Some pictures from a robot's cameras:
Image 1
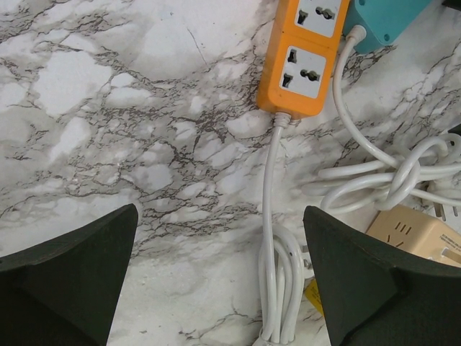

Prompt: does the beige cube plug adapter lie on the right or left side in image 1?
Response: right

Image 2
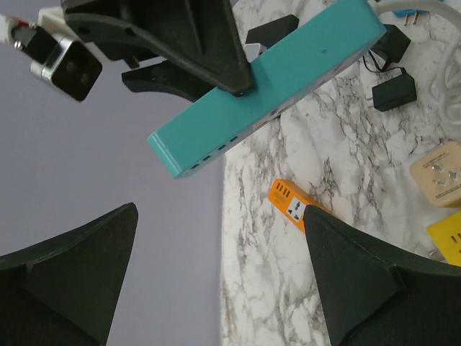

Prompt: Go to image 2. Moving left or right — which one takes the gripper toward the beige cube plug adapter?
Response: right

